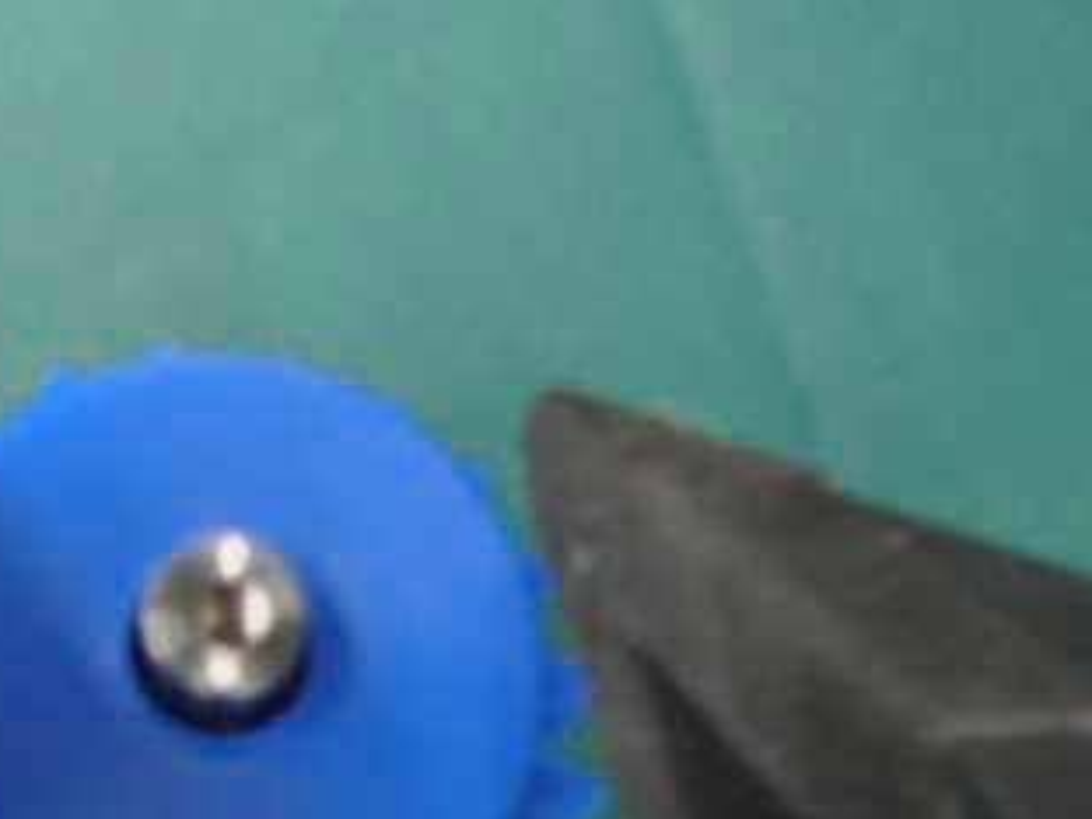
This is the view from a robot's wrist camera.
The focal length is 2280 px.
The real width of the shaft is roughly 1.4 centimetres.
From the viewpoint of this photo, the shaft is 16.3 centimetres away.
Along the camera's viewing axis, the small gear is 16.2 centimetres out.
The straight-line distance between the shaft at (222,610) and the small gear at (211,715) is 0.7 centimetres.
